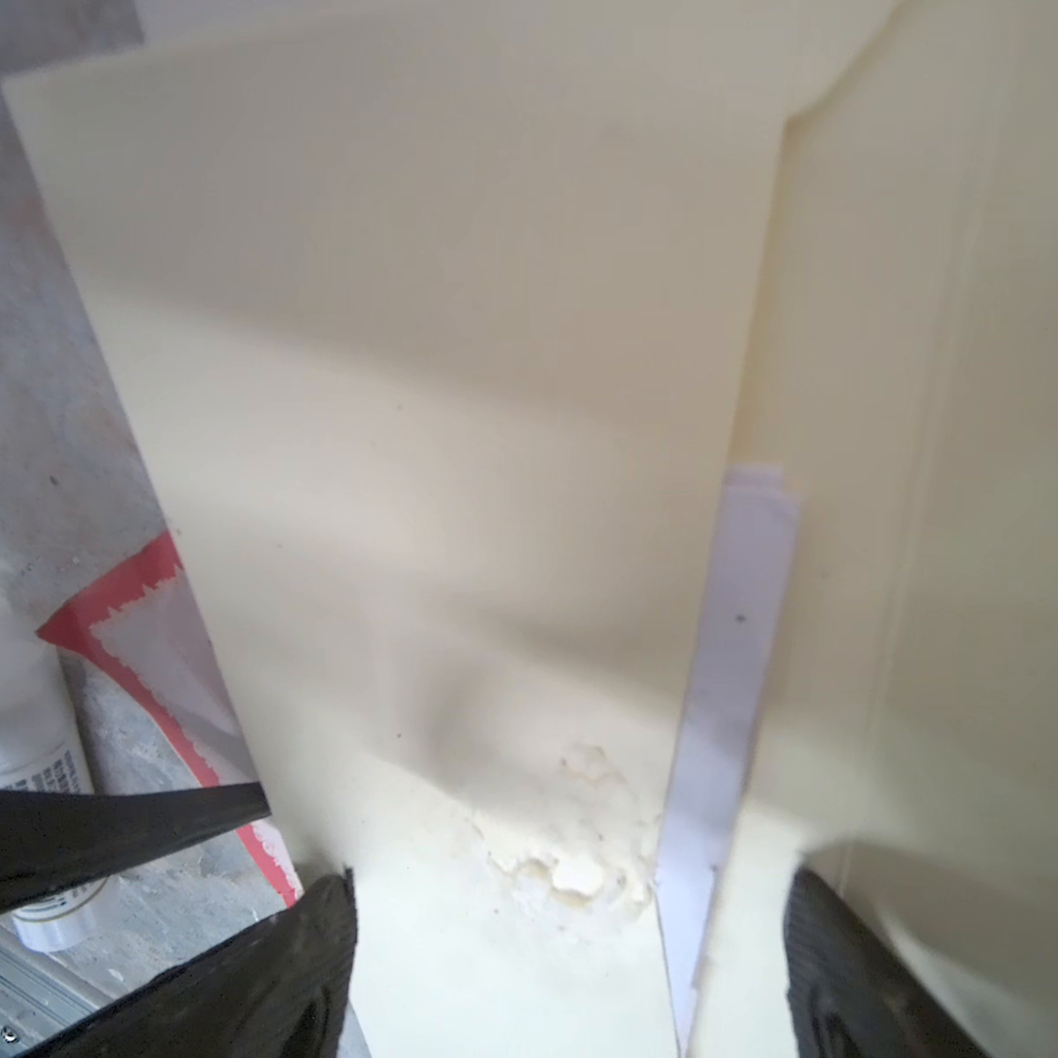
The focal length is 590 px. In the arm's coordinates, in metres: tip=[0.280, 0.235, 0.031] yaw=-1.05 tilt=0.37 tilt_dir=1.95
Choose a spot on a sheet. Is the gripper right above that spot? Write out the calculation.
Sheet: at (412, 229)
Going straight down, the gripper lands at: (575, 844)
Gap right in the image ≈ -0.020 m
Gap up in the image ≈ 0.091 m
Image right, in the arm's axes = (cos(yaw), sin(yaw)) = (cos(-1.05), sin(-1.05)) = (0.498, -0.867)
Image up, in the arm's axes = (-sin(yaw), cos(yaw)) = (0.867, 0.498)
Move = gap right × image right + gap up × image up = -0.020 × (0.498, -0.867) + 0.091 × (0.867, 0.498) = (0.069, 0.063) m
New position = tip + move = (0.280, 0.235) + (0.069, 0.063) = (0.349, 0.298) m
Distance to move = √(0.069² + 0.063²) = 0.093 m
Lined up (within 0.02 m)? 0.093 ≥ 0.02, so no
